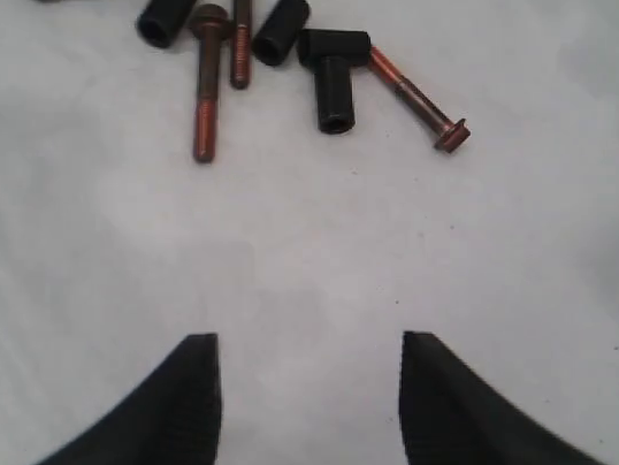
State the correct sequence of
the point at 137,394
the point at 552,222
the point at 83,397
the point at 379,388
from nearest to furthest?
the point at 137,394 → the point at 83,397 → the point at 379,388 → the point at 552,222

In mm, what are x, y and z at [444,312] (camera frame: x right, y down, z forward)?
(60, 36, 255)

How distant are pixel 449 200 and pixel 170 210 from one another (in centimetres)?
13.4

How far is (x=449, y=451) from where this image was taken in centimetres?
8.8

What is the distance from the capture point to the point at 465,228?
276 millimetres

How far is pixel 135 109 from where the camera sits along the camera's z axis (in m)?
0.242

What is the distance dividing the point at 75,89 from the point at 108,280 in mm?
84

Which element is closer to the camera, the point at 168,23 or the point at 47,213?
the point at 47,213

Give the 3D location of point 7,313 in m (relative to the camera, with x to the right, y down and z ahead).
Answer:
(-0.105, 0.028, 0.199)

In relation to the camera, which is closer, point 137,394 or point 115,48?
point 137,394

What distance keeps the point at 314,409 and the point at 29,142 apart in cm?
15.2

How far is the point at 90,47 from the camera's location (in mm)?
246

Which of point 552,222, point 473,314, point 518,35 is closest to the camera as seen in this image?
point 473,314

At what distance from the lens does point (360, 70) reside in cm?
29.1

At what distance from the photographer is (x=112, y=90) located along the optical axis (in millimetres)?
242

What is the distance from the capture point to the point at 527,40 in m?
0.341

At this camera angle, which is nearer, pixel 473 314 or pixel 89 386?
pixel 89 386

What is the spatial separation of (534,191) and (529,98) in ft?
0.198

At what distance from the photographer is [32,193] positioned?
0.216 m

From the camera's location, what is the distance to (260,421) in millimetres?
213

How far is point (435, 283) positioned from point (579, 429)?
8.9 centimetres

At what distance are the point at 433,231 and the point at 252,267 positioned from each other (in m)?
0.090

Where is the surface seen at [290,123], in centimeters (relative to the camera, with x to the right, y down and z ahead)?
(-0.9, -5.1, 26.6)
